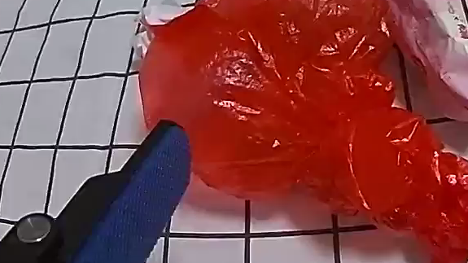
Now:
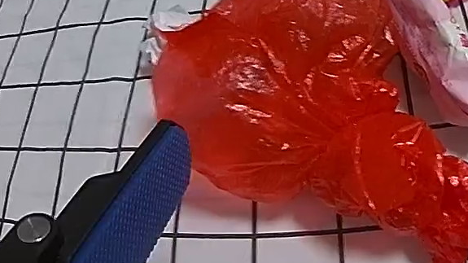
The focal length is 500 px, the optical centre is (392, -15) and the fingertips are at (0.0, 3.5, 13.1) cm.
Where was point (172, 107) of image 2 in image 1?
[161, 102]
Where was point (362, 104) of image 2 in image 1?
[356, 99]
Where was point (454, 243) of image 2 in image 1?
[453, 244]
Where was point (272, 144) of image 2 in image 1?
[262, 141]
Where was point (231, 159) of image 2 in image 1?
[220, 157]
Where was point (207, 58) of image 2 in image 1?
[195, 52]
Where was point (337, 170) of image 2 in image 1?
[331, 168]
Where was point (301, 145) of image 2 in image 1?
[293, 142]
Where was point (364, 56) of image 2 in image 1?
[358, 49]
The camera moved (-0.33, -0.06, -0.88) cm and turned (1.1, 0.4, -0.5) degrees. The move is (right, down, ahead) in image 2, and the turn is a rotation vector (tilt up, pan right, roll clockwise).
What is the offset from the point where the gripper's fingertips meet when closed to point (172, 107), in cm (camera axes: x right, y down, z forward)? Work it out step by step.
In image 1: (161, 102)
Lens distortion: too large to triangulate
Depth by eye ≈ 17.4 cm
Right of the camera ≈ -8.4 cm
Down from the camera ≈ 4.6 cm
Offset = (right, down, depth) - fingertips = (-8.4, 4.6, 17.4) - (0.0, 3.5, 13.1) = (-8.4, 1.1, 4.3) cm
Between the fingers? no
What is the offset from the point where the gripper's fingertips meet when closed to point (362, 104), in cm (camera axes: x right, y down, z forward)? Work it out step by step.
In image 1: (356, 99)
Lens distortion: small
Corrected for the turn = (356, 99) rotated by (-1.1, -0.4, 0.5) degrees = (351, 109)
Parallax in x = 351 - 362 = -11 px
Pixels from centre = 351 - 392 = -41 px
Depth = (focal length · move right - pixels from centre · move ahead) / parallax = (500 · (-0.33) - (-41) · (-0.88)) / (-11) = (-165 - 36.08) / (-11) = -201.08 / (-11) = 18.3 cm
Right of the camera = (x - centre x) · depth / focal length = (362 - 392) · 18.3 / 500 = -1.1 cm
Down from the camera = (y - centre y) · depth / focal length = (104 - (-15)) · 18.3 / 500 = 4.4 cm
Offset = (right, down, depth) - fingertips = (-1.1, 4.4, 18.3) - (0.0, 3.5, 13.1) = (-1.1, 0.9, 5.2) cm
Between the fingers? no
